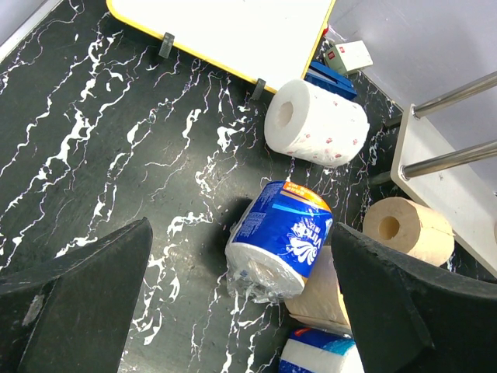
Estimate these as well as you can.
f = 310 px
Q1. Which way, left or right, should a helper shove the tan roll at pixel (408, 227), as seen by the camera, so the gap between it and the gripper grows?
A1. right

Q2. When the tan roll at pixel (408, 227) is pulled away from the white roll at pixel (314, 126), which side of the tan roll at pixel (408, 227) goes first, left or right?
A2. right

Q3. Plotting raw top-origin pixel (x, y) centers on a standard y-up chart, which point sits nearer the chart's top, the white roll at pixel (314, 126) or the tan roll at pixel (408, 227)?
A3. the tan roll

